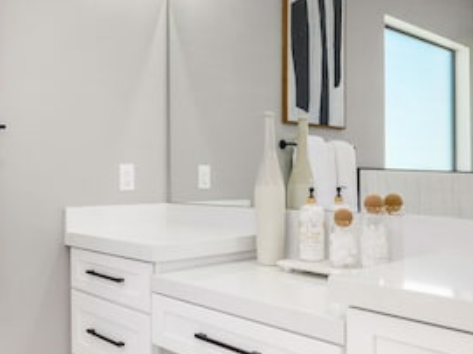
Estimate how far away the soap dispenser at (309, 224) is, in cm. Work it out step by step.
Edges: (310, 186), (312, 262)
Physical size ≈ 23.9 cm
Size in the image = √((312 − 310)² + (262 − 186)²) = 76 px
Focal length ≈ 570 px
Depth = focal length × physical size ÷ size in the image = 570 × 23.9 ÷ 76 = 179.2 cm
